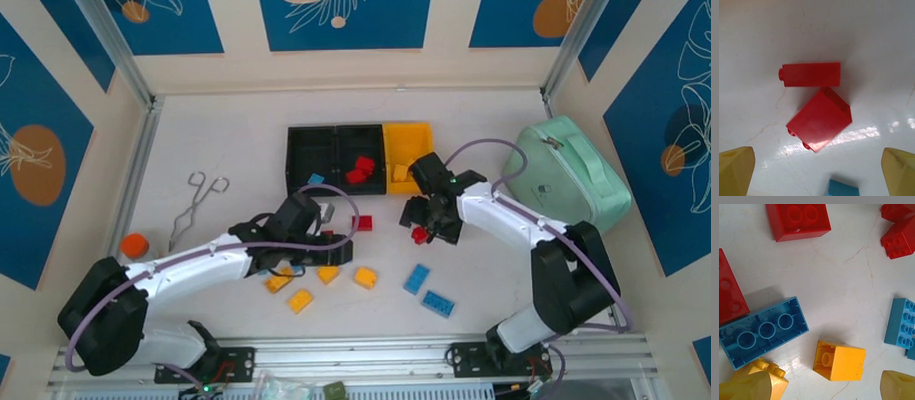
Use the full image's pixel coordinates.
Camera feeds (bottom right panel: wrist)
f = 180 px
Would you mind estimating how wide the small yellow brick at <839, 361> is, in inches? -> 1.3 inches
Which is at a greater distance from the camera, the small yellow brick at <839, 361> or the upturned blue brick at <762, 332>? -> the small yellow brick
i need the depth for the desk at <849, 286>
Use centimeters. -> 20.6 centimeters
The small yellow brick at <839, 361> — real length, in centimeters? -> 4.9 centimeters
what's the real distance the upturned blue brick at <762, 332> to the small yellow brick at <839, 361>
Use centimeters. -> 7.2 centimeters
